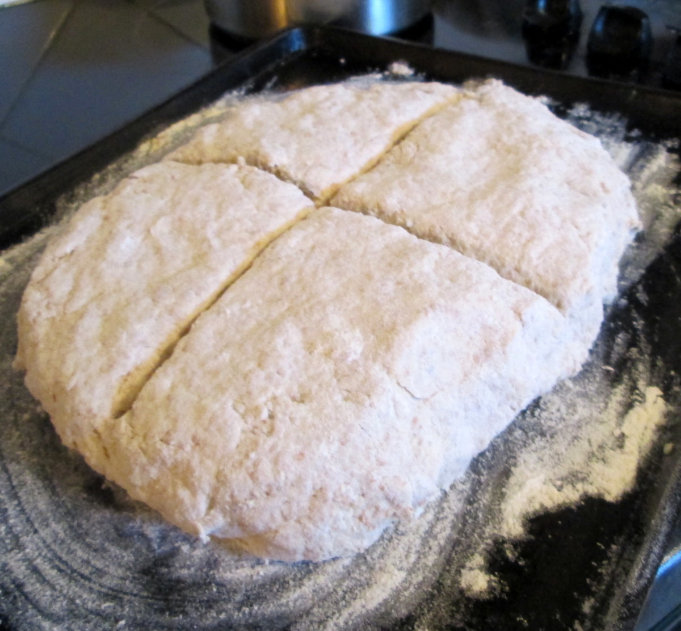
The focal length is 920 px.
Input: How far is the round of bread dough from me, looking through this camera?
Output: About 13.0 in
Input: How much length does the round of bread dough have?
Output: About 8.9 in
